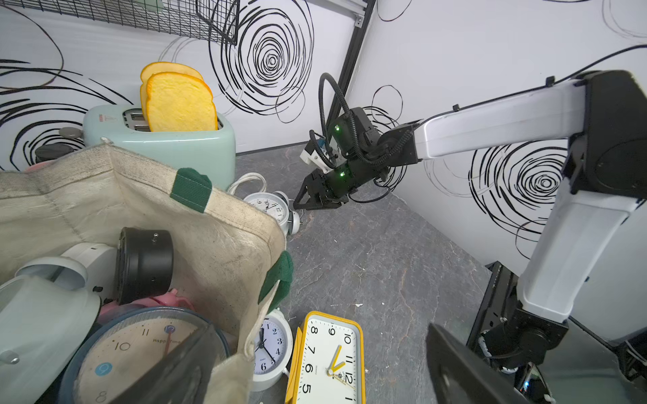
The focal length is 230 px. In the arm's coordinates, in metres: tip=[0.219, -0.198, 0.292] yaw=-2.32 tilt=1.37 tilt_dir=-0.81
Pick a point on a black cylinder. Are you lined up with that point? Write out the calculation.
Black cylinder: pixel (146, 265)
Going straight down, the gripper lands: below the image
Error right in the image ≈ -0.161 m
Error up in the image ≈ 0.120 m
Image right, in the arm's axes = (cos(yaw), sin(yaw)) = (cos(-2.32), sin(-2.32)) = (-0.681, -0.732)
Image up, in the arm's axes = (-sin(yaw), cos(yaw)) = (0.732, -0.681)
Move = error right · image right + error up · image up = -0.161 · (-0.681, -0.732) + 0.120 · (0.732, -0.681) = (0.197, 0.036) m
Target = tip + move = (0.219, -0.198) + (0.197, 0.036) = (0.416, -0.162) m
Distance to move = √(0.197² + 0.036²) = 0.200 m
Lined up (within 0.02 m)? 0.200 ≥ 0.02, so no
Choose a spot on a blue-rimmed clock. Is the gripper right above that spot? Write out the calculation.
Blue-rimmed clock: pixel (140, 353)
Going straight down, the gripper lands: below the image
Error right in the image ≈ -0.121 m
Error up in the image ≈ 0.038 m
Image right, in the arm's axes = (cos(yaw), sin(yaw)) = (cos(-2.32), sin(-2.32)) = (-0.681, -0.732)
Image up, in the arm's axes = (-sin(yaw), cos(yaw)) = (0.732, -0.681)
Move = error right · image right + error up · image up = -0.121 · (-0.681, -0.732) + 0.038 · (0.732, -0.681) = (0.110, 0.063) m
Target = tip + move = (0.219, -0.198) + (0.110, 0.063) = (0.329, -0.135) m
Distance to move = √(0.110² + 0.063²) = 0.127 m
Lined up (within 0.02 m)? 0.127 ≥ 0.02, so no
